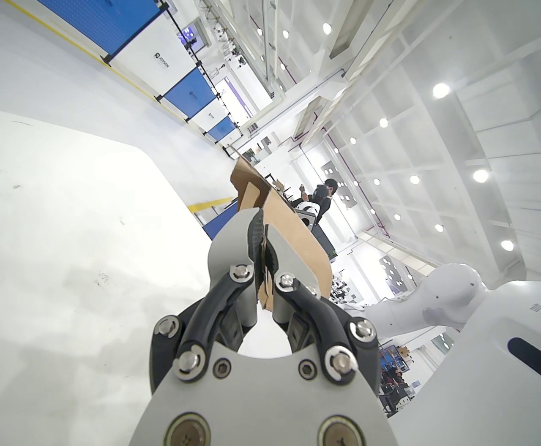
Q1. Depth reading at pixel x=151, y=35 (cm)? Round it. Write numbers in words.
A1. Two hundred seventy centimetres.

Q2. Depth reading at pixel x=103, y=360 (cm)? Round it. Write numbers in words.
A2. Twenty-three centimetres.

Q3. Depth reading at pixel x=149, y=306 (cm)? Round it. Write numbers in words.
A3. Thirty-three centimetres.

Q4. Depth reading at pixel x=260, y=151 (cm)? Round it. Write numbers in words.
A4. Seven hundred twenty centimetres.

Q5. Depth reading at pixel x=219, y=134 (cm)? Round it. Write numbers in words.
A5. Six hundred six centimetres.

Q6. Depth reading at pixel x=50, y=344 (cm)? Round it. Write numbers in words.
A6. Nineteen centimetres.

